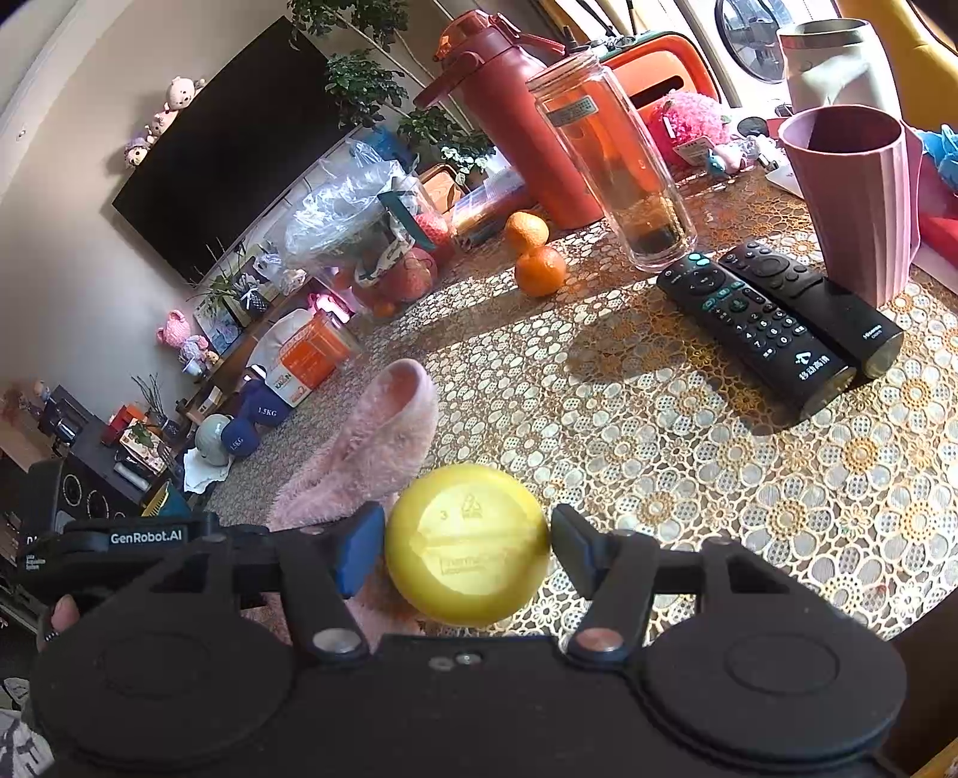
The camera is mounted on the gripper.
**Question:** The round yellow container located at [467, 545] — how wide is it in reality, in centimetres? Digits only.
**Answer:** 4.6

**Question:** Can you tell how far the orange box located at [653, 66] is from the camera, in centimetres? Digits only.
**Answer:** 37.1

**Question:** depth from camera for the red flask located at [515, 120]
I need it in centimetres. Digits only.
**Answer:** 37.7

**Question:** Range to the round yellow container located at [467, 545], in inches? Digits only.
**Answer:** 4.6

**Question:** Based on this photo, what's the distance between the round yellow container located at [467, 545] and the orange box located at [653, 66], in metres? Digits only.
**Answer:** 0.547

